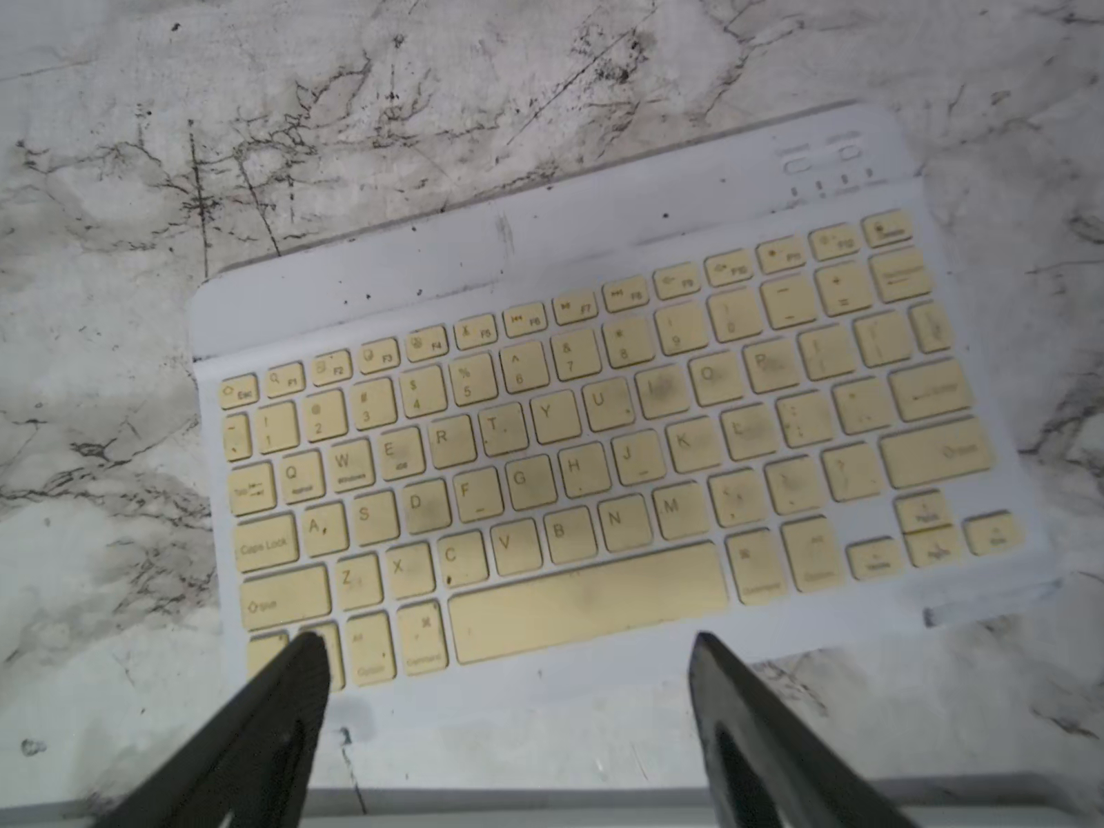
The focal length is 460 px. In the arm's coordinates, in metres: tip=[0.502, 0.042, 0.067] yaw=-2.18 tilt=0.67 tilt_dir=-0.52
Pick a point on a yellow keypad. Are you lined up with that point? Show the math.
Yellow keypad: pixel (330, 366)
Spot straight below the gripper: (524, 610)
Gap right in the picture: about -0.067 m
Gap up in the picture: about 0.074 m
Picture right, in the arm's axes = (cos(yaw), sin(yaw)) = (cos(-2.18), sin(-2.18)) = (-0.572, -0.820)
Picture up, in the arm's axes = (-sin(yaw), cos(yaw)) = (0.820, -0.572)
Move = gap right * picture right + gap up * picture up = -0.067 * (-0.572, -0.820) + 0.074 * (0.820, -0.572) = (0.099, 0.013) m
Target = tip + move = (0.502, 0.042) + (0.099, 0.013) = (0.601, 0.055) m
Distance to move = sqrt(0.099^2 + 0.013^2) = 0.100 m
Lined up (within 0.02 m)? 0.100 >= 0.02, so no
